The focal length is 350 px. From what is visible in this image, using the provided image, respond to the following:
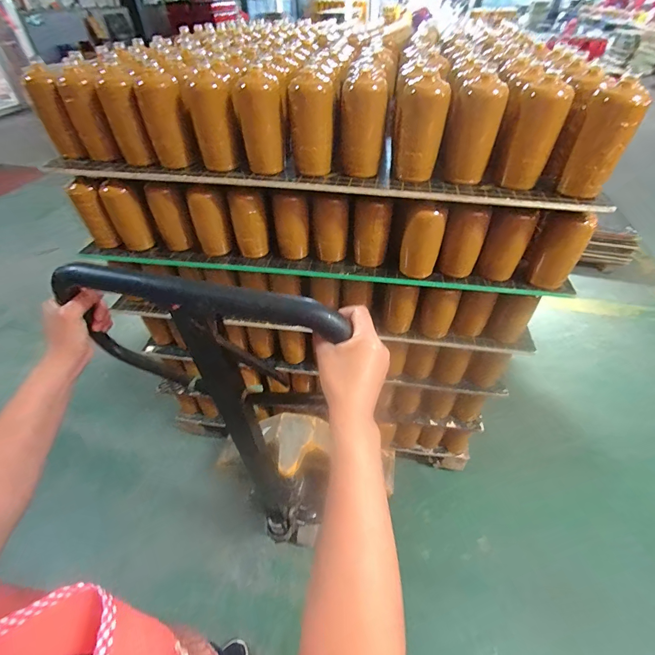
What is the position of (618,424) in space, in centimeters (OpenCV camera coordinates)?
(136.2, 45.5, 164.2)

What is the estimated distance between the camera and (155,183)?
784mm

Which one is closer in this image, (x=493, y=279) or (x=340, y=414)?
(x=340, y=414)

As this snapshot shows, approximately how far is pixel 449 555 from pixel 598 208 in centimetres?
118.3

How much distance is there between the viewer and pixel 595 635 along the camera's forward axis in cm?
107.0

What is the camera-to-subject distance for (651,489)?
140.8 centimetres

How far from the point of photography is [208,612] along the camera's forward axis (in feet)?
3.764

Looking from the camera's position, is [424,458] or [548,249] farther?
[424,458]

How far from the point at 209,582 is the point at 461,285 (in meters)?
1.276

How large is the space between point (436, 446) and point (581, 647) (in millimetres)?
676

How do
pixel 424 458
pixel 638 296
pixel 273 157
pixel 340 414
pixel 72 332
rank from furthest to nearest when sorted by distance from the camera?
pixel 638 296
pixel 424 458
pixel 273 157
pixel 72 332
pixel 340 414

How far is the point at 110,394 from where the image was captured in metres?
1.599

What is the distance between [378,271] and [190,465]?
117.2cm

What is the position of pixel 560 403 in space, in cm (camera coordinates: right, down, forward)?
(112.2, 36.8, 168.6)

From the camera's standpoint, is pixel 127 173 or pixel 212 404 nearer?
pixel 127 173

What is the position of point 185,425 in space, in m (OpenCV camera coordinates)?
(-0.610, 0.421, 1.505)

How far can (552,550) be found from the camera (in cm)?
123.3

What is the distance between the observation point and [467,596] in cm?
115.1

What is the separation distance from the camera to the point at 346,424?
0.348 meters

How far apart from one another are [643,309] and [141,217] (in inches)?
106.62

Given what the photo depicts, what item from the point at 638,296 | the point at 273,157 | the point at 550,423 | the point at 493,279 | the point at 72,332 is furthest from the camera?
the point at 638,296

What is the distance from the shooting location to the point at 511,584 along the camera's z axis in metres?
1.168

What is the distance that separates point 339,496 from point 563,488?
59.03 inches
